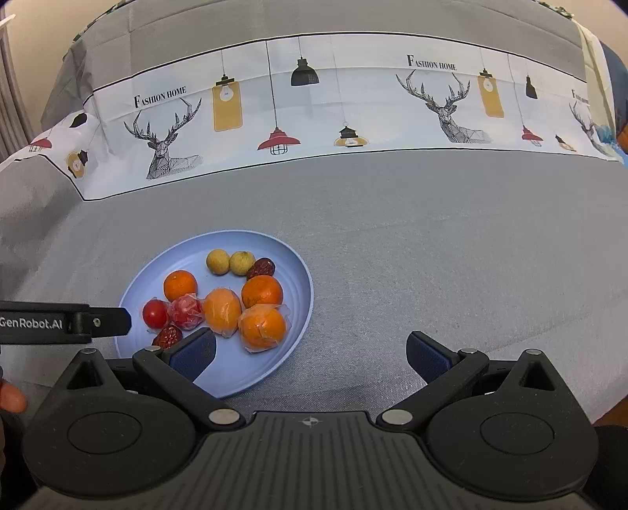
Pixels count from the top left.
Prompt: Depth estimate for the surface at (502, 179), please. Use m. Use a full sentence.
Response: In camera coordinates, the surface at (502, 179) has a depth of 0.413 metres.

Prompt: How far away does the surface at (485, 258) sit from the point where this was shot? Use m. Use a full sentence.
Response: The distance between the lens and the surface at (485, 258) is 0.291 metres.

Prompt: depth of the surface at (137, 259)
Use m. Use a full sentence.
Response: The surface at (137, 259) sits 0.345 metres from the camera.

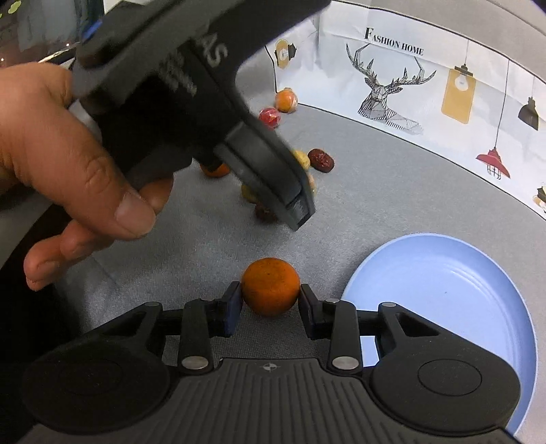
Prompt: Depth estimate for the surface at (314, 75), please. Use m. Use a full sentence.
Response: In camera coordinates, the surface at (314, 75) has a depth of 0.472 metres.

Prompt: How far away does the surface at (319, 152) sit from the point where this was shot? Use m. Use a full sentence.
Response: The distance between the lens and the surface at (319, 152) is 0.283 metres.

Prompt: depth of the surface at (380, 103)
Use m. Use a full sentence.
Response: The surface at (380, 103) sits 0.412 metres from the camera.

